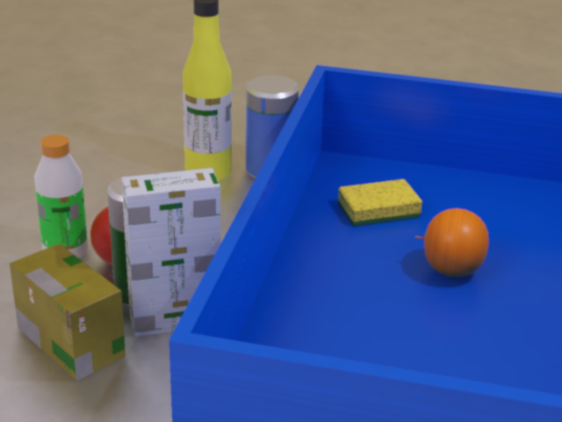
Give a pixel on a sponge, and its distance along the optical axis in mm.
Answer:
(379, 202), 1227 mm

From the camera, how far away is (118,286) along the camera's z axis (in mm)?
1073

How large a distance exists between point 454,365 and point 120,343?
1.070 ft

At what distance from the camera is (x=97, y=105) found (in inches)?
59.21

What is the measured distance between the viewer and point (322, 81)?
4.354 ft

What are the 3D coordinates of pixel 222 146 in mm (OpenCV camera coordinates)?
(-74, -81, 1300)

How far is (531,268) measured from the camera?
3.799 ft

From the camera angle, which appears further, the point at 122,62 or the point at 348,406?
the point at 122,62

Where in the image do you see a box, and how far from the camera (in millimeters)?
[168,243], 991 millimeters

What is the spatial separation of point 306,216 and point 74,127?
394mm

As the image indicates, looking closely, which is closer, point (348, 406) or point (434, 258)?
point (348, 406)

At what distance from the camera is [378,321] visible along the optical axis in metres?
1.066

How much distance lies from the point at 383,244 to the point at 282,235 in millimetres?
118

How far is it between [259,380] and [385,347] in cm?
22.4

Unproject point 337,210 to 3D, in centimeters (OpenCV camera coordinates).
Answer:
(6.9, -0.1, 125.7)

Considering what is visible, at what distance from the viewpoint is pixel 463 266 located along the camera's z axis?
1.102 m

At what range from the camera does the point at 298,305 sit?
3.565ft

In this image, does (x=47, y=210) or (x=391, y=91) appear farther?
(x=391, y=91)

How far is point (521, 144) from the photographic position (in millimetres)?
1320
